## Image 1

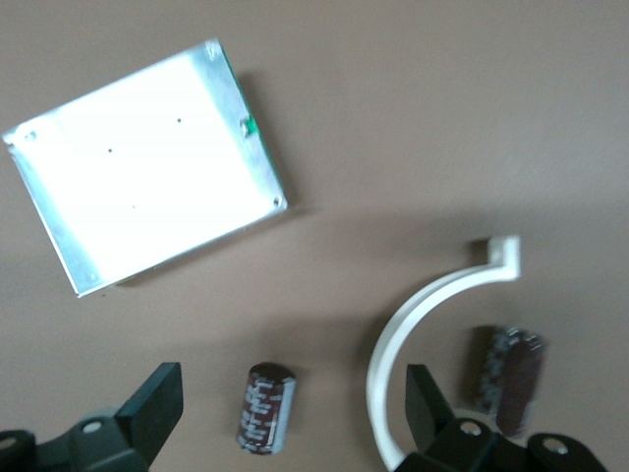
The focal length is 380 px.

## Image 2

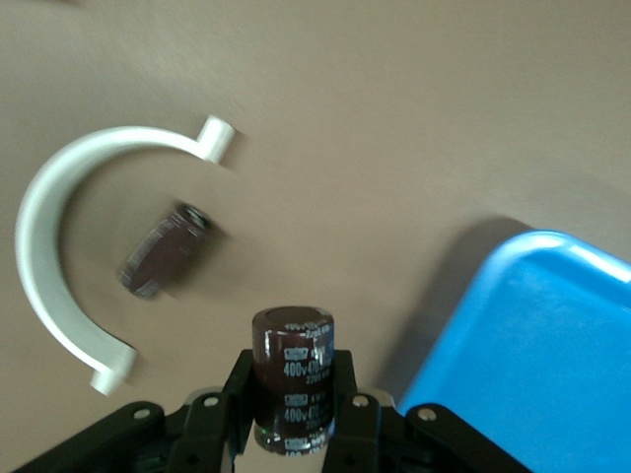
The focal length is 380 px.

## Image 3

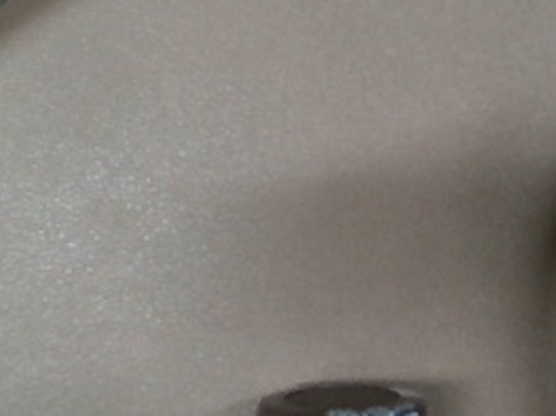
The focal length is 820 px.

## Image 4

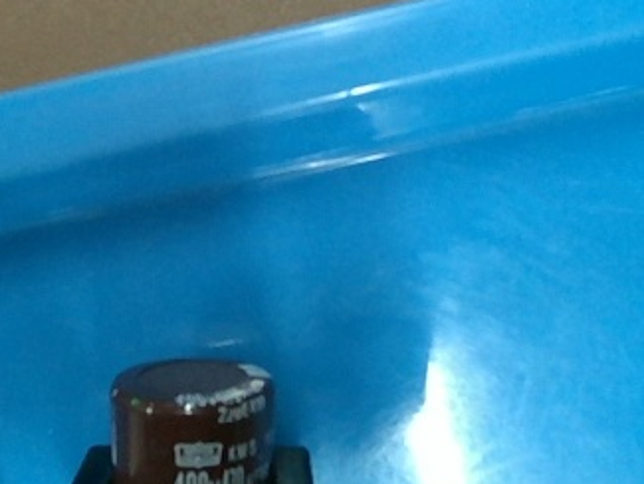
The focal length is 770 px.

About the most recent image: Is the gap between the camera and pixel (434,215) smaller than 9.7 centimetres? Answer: No.
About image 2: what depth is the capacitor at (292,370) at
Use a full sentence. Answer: The camera is separated from the capacitor at (292,370) by 12.8 centimetres.
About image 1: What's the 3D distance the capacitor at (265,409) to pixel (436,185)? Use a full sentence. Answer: As the crow flies, the capacitor at (265,409) to pixel (436,185) is 17.6 centimetres.
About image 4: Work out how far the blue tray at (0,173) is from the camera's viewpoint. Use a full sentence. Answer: The blue tray at (0,173) is at a depth of 12.2 centimetres.
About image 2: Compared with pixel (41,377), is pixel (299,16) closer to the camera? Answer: Yes.
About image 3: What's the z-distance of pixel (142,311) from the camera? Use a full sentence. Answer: From the look of it, pixel (142,311) is 16.2 centimetres from the camera.
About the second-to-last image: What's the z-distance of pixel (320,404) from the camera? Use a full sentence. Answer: From the lens, pixel (320,404) is about 13.7 centimetres away.
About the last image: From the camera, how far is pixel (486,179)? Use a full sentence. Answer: From the look of it, pixel (486,179) is 15.7 centimetres from the camera.
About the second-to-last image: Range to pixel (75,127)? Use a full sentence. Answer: The distance from the camera to pixel (75,127) is 16.5 centimetres.
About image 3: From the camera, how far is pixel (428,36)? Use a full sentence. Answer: Along the camera's viewing axis, pixel (428,36) is 15.7 centimetres out.
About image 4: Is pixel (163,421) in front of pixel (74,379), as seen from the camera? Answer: Yes.
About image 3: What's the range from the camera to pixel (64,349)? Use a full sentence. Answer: Looking through the camera, pixel (64,349) is about 16.4 centimetres away.
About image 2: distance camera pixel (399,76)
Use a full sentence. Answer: Seen from the camera, pixel (399,76) lies at a depth of 23.8 centimetres.
